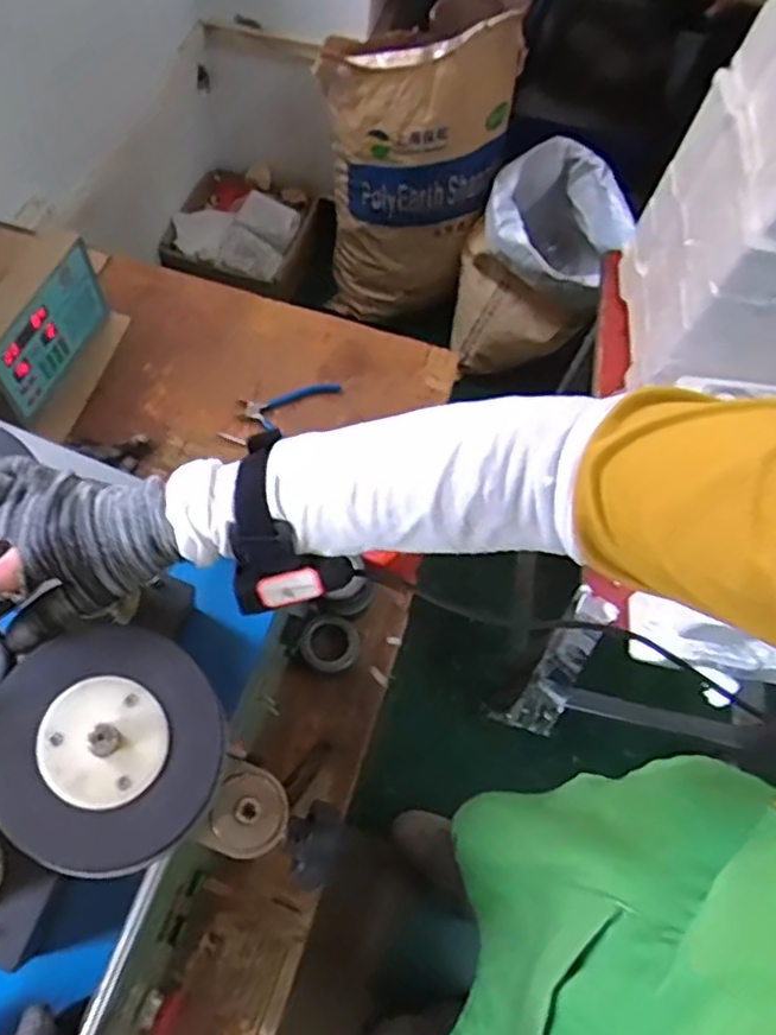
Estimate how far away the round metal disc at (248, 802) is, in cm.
50.4
